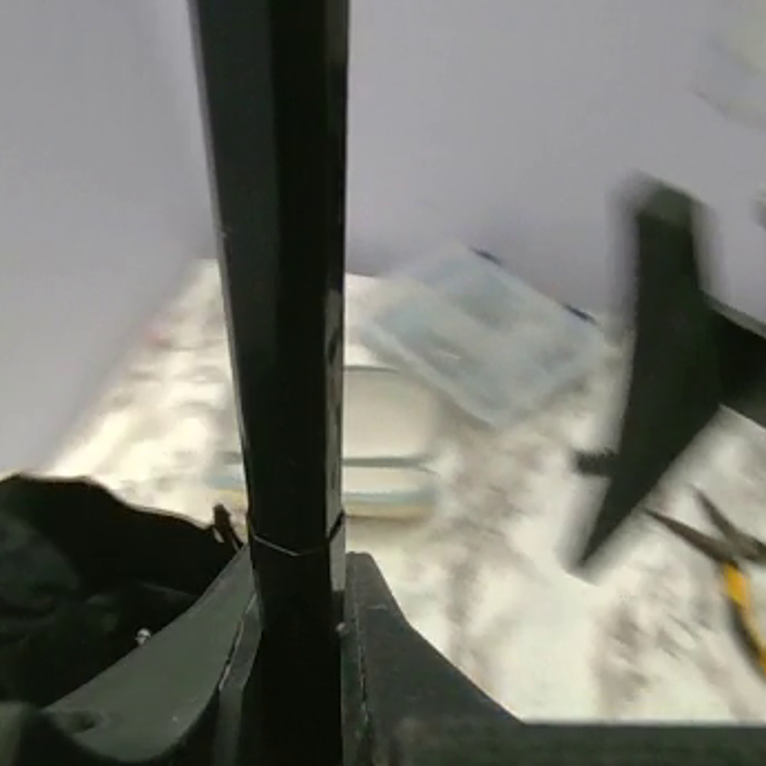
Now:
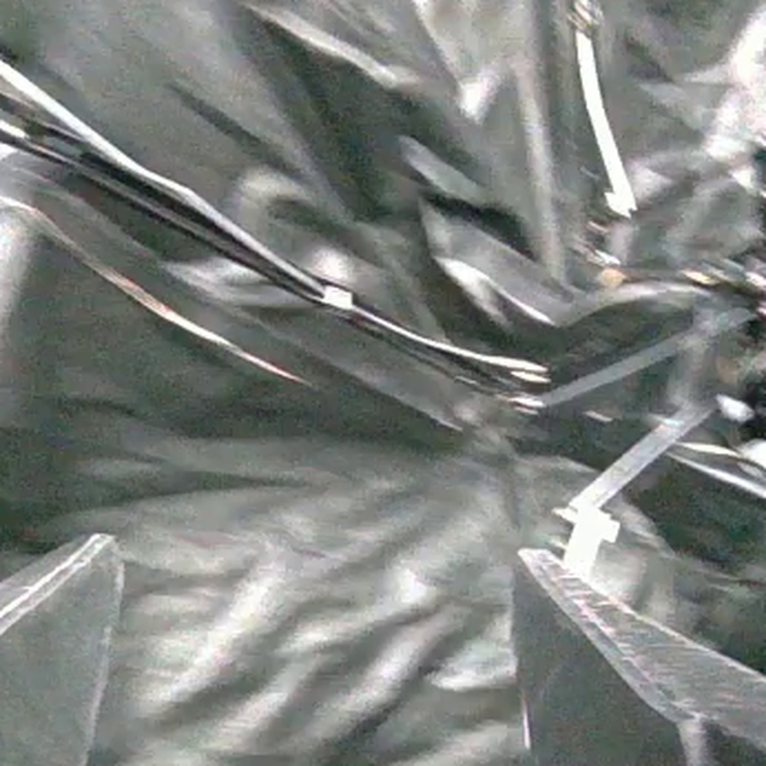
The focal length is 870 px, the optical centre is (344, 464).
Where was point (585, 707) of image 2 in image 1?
on the gripper
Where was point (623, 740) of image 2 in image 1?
on the gripper
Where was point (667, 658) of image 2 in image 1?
on the gripper
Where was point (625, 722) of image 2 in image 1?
on the gripper
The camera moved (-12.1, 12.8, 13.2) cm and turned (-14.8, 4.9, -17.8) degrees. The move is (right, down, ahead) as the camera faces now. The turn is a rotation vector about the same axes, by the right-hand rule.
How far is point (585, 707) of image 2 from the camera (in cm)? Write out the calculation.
Same point in image 1: it moves with the camera, so can't triangulate
Estimated depth ≈ 9.7 cm
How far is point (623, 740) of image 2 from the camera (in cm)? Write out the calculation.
Same point in image 1: it moves with the camera, so can't triangulate
Estimated depth ≈ 8.4 cm
